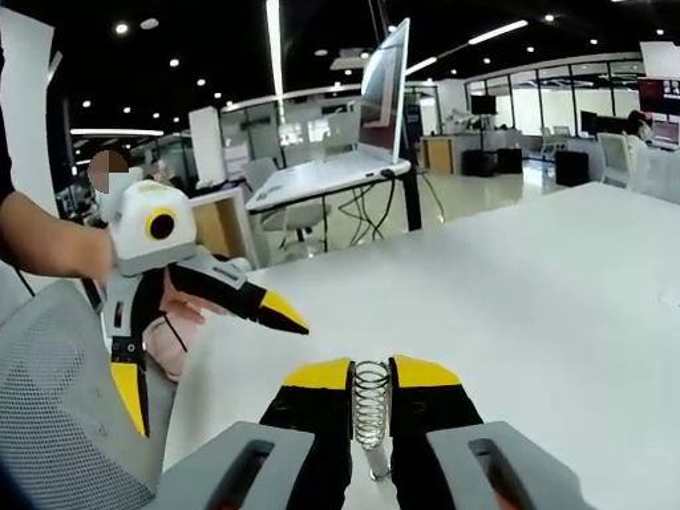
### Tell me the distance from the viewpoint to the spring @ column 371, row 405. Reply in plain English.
Along the camera's viewing axis, the spring @ column 371, row 405 is 0.103 meters out.

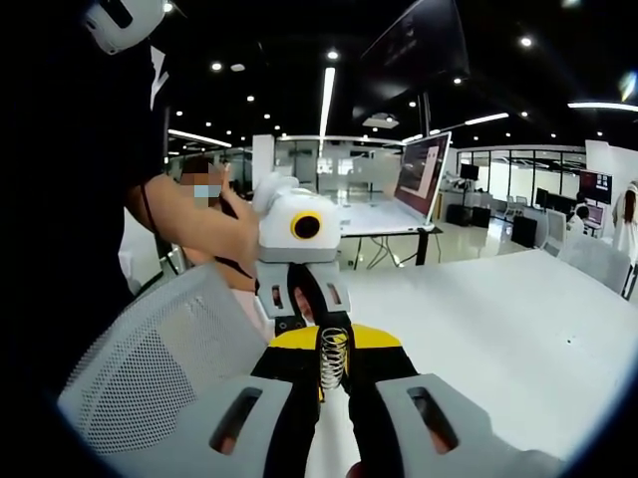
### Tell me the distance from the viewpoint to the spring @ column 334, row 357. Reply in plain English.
Along the camera's viewing axis, the spring @ column 334, row 357 is 0.102 meters out.

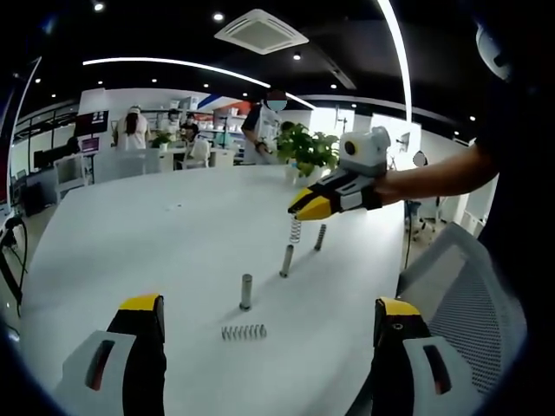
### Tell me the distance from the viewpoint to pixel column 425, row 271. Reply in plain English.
Along the camera's viewing axis, pixel column 425, row 271 is 0.263 meters out.

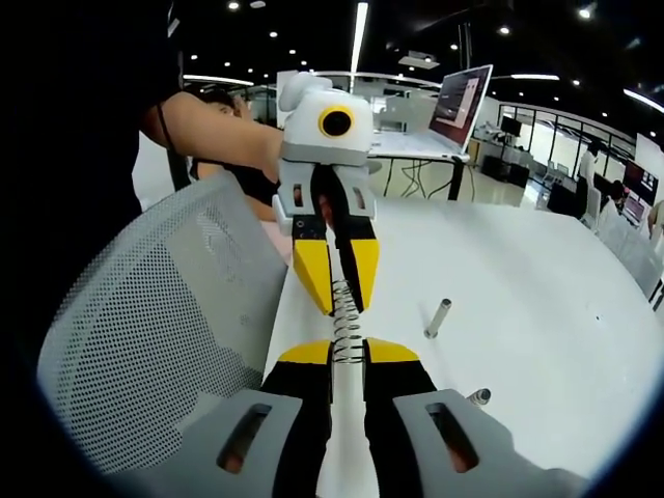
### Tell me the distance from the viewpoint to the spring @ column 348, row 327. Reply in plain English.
Along the camera's viewing axis, the spring @ column 348, row 327 is 0.122 meters out.

